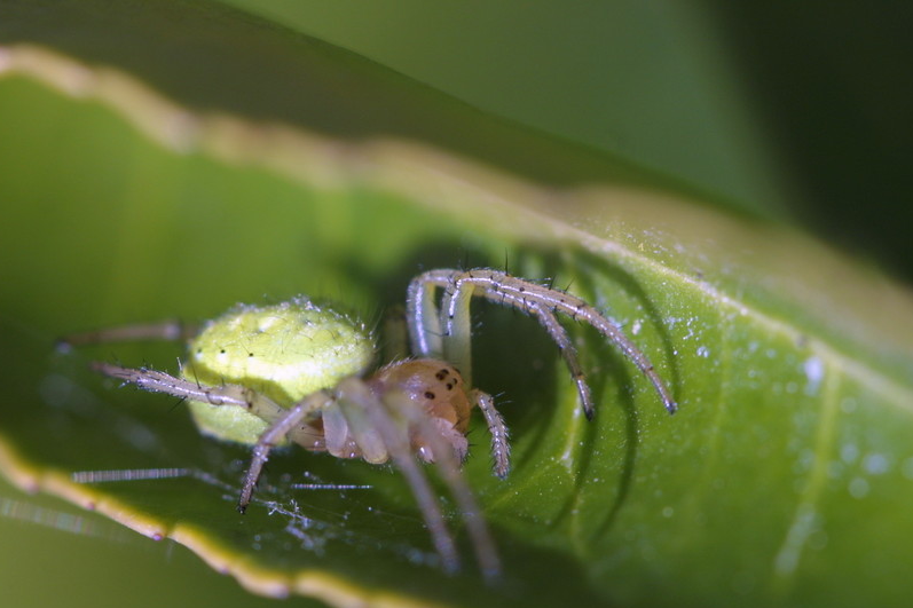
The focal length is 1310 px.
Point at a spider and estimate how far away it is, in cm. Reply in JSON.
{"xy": [355, 396], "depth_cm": 2.9}
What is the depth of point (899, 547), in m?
0.022
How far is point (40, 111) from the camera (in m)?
0.030
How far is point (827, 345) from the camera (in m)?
0.022
